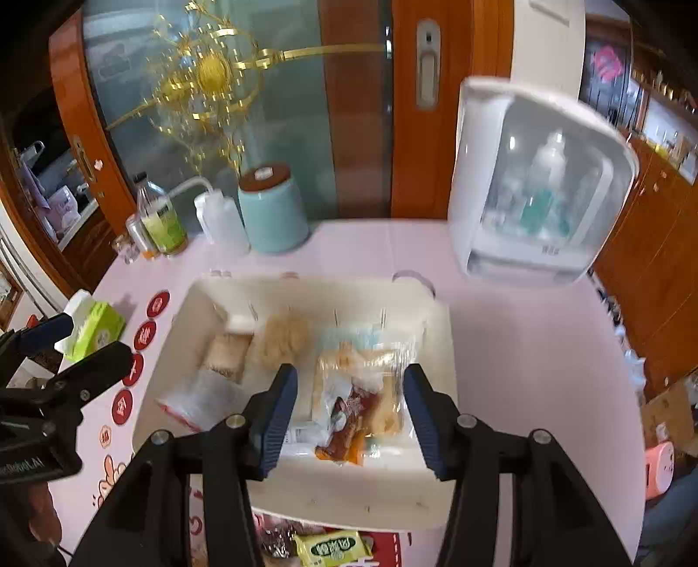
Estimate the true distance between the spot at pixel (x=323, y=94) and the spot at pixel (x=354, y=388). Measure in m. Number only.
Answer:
0.443
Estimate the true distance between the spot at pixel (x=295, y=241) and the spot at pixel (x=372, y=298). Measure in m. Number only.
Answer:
0.209
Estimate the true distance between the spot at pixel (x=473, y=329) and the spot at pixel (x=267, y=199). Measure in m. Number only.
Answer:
0.356
